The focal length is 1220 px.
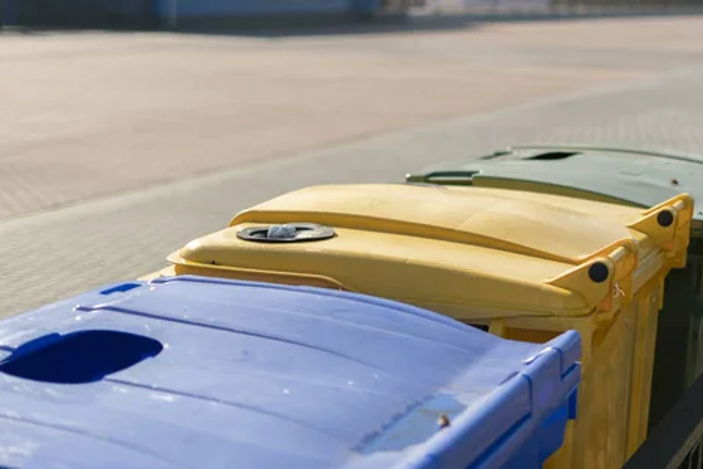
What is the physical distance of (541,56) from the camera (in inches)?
1240

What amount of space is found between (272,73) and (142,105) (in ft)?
20.1

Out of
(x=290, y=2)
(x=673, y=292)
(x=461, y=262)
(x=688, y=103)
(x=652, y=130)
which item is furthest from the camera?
(x=290, y=2)

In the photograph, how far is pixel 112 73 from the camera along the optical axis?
888 inches

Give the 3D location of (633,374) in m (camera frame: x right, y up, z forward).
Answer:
(0.77, -0.38, 3.32)

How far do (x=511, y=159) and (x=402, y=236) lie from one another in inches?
73.7

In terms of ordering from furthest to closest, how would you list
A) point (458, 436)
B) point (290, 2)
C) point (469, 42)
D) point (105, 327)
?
point (290, 2)
point (469, 42)
point (105, 327)
point (458, 436)

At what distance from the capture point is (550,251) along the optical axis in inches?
117

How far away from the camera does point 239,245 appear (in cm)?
298

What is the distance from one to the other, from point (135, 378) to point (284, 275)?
0.91 m

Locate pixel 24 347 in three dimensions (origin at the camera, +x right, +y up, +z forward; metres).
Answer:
(-0.57, -0.20, 2.15)

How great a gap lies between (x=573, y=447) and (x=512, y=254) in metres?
0.48

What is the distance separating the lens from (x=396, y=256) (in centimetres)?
281

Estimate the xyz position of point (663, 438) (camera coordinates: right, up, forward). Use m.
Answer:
(0.65, -0.42, 2.52)

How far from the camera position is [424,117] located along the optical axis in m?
17.2

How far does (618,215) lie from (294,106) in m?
14.8

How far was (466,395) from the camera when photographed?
7.06 ft

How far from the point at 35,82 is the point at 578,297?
18.8m

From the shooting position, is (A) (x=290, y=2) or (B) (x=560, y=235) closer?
(B) (x=560, y=235)

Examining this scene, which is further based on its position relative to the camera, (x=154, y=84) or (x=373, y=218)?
(x=154, y=84)

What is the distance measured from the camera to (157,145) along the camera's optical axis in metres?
13.9

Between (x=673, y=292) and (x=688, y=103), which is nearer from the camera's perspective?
(x=673, y=292)

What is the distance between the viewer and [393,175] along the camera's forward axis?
38.5 feet
